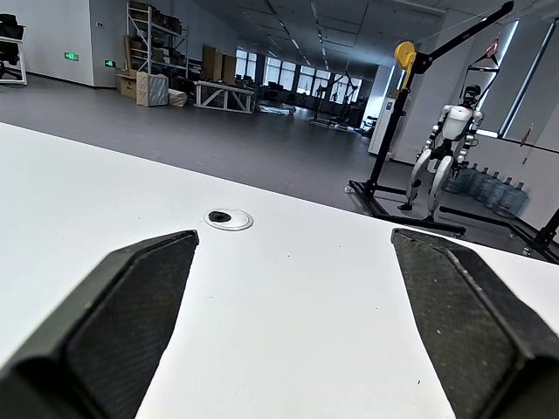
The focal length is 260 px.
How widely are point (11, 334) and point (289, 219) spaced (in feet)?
0.91

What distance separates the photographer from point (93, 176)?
363mm

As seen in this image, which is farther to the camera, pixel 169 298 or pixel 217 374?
pixel 217 374

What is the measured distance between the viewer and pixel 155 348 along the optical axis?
0.227 ft

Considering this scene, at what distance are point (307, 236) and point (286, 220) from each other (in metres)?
0.04

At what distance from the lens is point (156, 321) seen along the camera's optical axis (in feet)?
0.23

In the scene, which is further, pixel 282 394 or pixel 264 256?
pixel 264 256

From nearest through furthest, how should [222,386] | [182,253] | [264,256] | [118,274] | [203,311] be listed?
[118,274]
[182,253]
[222,386]
[203,311]
[264,256]

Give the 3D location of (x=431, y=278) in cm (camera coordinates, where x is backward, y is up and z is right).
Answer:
(-7.4, -1.6, 3.9)

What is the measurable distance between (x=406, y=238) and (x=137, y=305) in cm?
8.2

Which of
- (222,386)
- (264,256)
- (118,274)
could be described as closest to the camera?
(118,274)

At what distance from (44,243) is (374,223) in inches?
15.43

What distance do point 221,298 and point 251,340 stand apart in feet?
0.15

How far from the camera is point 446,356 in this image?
0.07 meters

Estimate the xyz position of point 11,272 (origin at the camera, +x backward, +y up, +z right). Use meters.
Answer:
(-0.195, -0.038, -0.208)

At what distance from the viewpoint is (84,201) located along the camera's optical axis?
12.01 inches

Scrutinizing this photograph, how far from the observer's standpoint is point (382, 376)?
0.18 meters

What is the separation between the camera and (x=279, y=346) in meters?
0.19

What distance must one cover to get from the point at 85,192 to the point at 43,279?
0.538 ft

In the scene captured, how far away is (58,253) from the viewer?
0.735ft

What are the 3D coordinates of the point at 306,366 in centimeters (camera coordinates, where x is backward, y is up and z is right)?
(-17.9, -9.7, 1.1)

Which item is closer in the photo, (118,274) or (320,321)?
(118,274)

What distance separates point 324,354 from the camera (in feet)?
0.62
